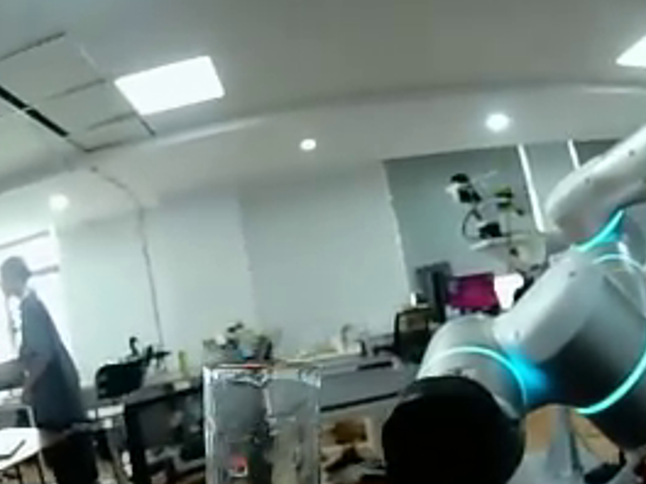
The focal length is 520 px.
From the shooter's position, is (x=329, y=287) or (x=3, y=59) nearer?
(x=3, y=59)

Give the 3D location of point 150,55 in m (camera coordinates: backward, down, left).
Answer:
(-2.711, -1.097, 0.933)

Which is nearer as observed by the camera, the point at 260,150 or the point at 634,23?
the point at 634,23

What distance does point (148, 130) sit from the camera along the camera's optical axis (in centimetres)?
371.0

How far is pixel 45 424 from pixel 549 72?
171.43 inches

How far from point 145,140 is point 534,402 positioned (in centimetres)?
382.2

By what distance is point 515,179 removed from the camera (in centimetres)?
565.6

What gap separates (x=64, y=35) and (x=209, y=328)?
3.319m

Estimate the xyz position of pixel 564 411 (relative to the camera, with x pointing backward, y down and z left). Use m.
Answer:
(-2.214, 0.759, -1.179)

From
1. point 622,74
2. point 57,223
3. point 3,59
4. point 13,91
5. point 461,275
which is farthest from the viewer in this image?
point 461,275

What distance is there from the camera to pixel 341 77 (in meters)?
3.623

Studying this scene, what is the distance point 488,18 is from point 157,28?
1.974 metres

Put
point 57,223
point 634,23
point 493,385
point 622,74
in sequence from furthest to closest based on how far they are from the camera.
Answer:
point 57,223, point 622,74, point 634,23, point 493,385

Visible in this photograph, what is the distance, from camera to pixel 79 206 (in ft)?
15.123

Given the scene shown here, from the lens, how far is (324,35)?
2.972 metres

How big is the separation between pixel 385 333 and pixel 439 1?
3.316m

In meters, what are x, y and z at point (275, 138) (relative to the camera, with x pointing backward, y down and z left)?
(-4.276, -0.873, 0.380)

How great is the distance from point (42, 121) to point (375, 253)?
3.360m

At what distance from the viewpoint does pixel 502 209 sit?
7.699ft

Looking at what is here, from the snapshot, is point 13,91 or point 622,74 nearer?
point 13,91

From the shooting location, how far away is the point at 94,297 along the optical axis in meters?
4.817

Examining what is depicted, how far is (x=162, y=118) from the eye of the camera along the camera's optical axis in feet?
11.793

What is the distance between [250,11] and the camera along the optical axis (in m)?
2.542
